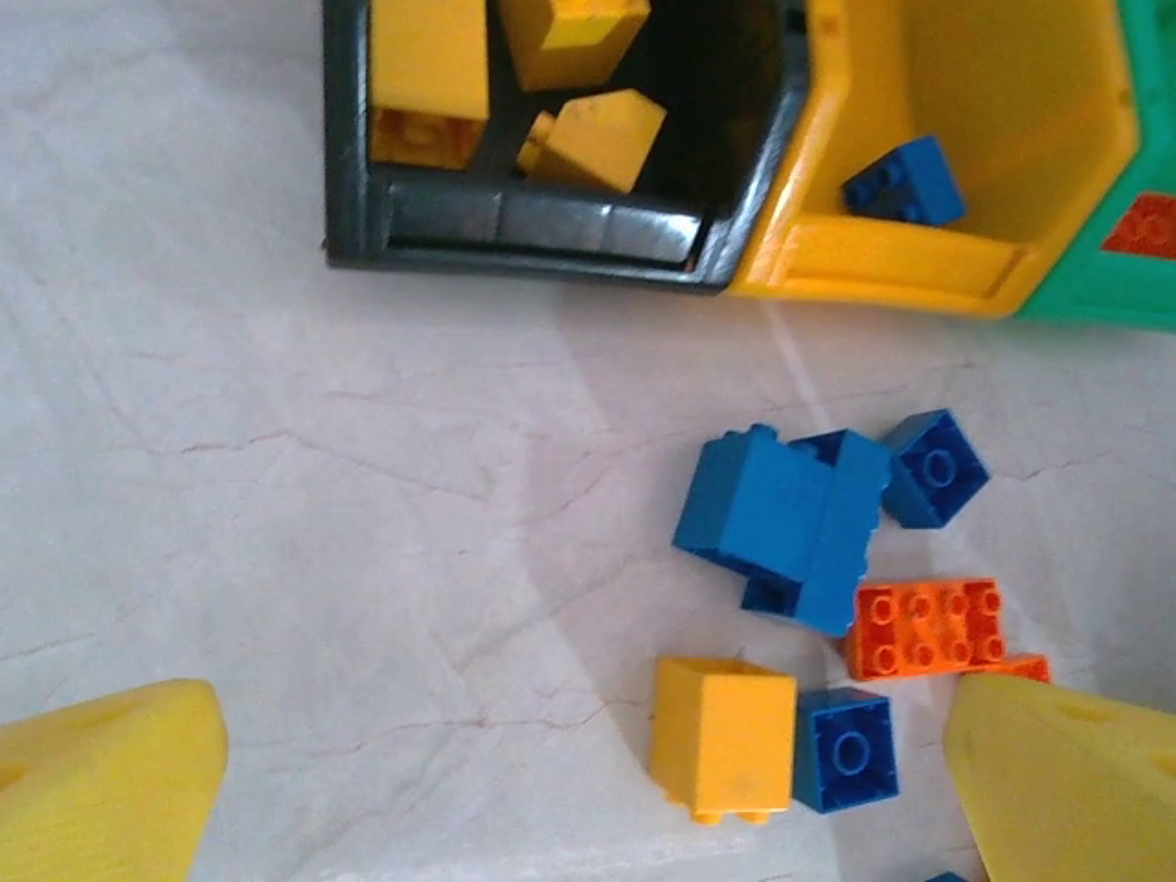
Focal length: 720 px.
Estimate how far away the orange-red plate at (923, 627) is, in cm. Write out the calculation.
Actual size ≈ 3.0 cm
Edge pixels: (919, 582), (926, 672)
Size in pixels = √((926 - 919)² + (672 - 582)²) = 90 px
Depth = focal length × actual size / size in pixels = 720 × 3.0 / 90 = 24.0 cm
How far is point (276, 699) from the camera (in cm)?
19.8
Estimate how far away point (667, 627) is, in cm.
23.8
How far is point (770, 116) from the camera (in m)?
0.19
